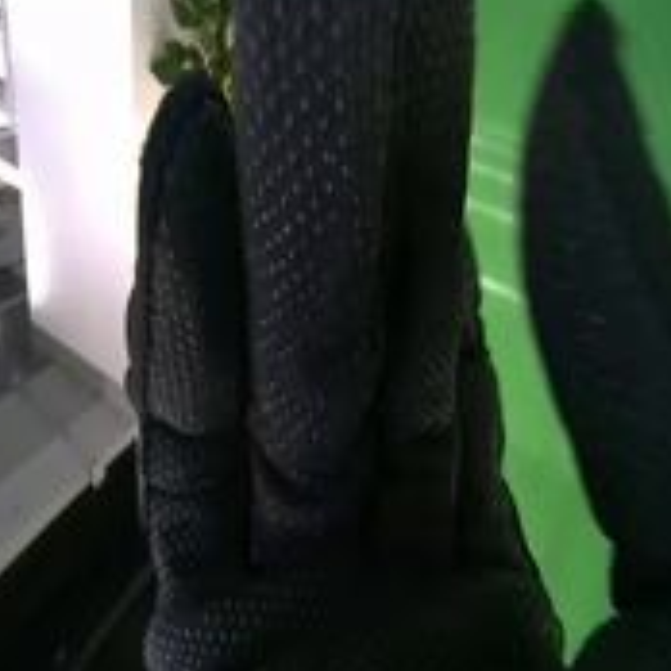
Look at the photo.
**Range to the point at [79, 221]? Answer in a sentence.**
The estimated depth of the point at [79, 221] from the camera is 2.94 meters.

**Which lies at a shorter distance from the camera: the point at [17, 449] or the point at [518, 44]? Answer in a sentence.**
Measured from the camera, the closer of the point at [17, 449] and the point at [518, 44] is the point at [518, 44].

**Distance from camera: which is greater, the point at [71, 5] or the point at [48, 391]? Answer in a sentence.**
Of the point at [71, 5] and the point at [48, 391], the one farther from the camera is the point at [48, 391].

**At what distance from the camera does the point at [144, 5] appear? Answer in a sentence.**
From the lens, the point at [144, 5] is about 2.58 meters away.

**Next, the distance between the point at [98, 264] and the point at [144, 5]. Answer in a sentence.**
The vector from the point at [98, 264] to the point at [144, 5] has a length of 1.04 meters.

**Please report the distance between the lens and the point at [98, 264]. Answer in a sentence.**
The distance between the lens and the point at [98, 264] is 2.96 meters.

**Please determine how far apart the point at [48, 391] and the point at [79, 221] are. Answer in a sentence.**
The 3D distance between the point at [48, 391] and the point at [79, 221] comes to 0.79 meters.

